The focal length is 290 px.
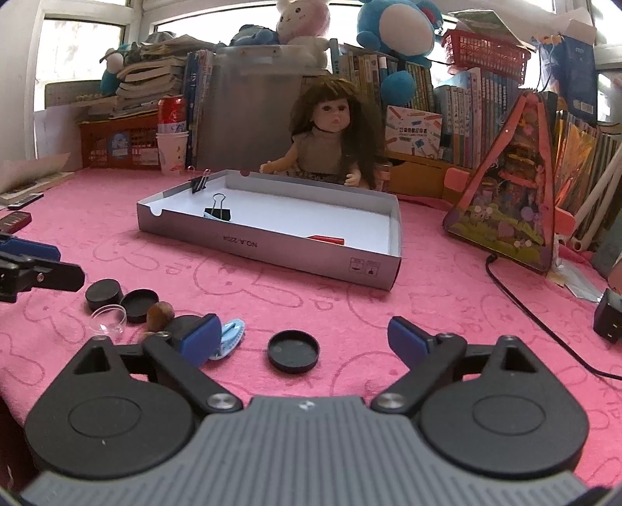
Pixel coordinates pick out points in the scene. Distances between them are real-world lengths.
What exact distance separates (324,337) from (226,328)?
68 millimetres

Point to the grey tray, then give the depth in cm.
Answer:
[272, 237], 26.7 cm

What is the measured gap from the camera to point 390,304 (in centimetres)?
24.1

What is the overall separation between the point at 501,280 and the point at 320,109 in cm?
38.8

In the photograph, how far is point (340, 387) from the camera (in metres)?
0.159

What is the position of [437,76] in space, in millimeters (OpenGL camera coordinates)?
(320, 420, -569)

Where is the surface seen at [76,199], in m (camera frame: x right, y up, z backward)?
(-0.432, 0.090, -0.409)

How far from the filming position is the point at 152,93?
558 millimetres

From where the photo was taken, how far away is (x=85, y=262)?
0.240 meters

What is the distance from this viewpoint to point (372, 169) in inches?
19.77

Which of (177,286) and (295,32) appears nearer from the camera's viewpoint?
(177,286)

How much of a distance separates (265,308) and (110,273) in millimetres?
157

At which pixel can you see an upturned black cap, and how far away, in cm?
[294,351], 17.9 cm

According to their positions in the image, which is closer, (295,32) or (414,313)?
(414,313)

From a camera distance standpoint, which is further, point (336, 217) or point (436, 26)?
point (436, 26)

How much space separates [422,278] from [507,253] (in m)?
0.181

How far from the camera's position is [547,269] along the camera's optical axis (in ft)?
1.008

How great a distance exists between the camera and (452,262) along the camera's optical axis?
32.4 centimetres

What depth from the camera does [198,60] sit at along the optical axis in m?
0.537
